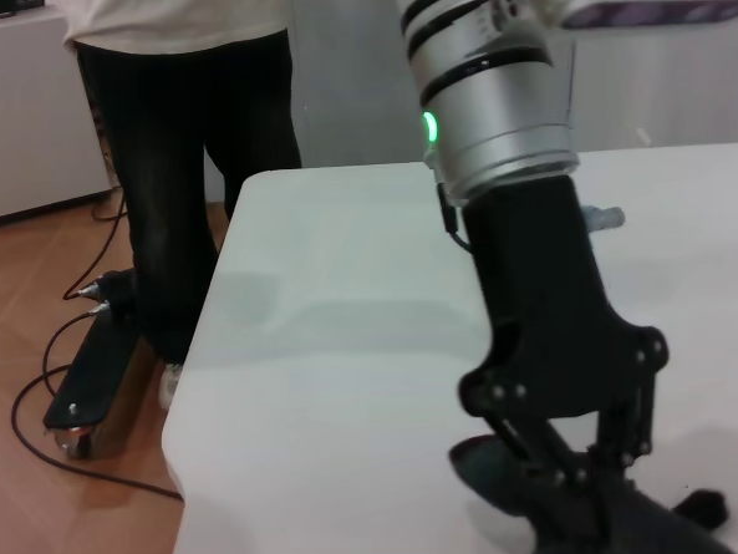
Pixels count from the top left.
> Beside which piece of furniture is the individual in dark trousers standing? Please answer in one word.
Table
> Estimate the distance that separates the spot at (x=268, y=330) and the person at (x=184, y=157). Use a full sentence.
The real-world distance between the spot at (x=268, y=330) and the person at (x=184, y=157) is approximately 0.831 metres.
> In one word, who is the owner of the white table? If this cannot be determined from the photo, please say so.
Unknown
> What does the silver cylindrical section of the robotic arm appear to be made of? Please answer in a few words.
Silver-coloured metal
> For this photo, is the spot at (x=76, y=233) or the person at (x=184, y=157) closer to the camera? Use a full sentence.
Of the spot at (x=76, y=233) and the person at (x=184, y=157), the camera is closer to the person at (x=184, y=157).
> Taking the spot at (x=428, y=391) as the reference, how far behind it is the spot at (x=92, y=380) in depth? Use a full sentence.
Measured from the camera, the spot at (x=92, y=380) sits behind the spot at (x=428, y=391) by 0.981 metres.
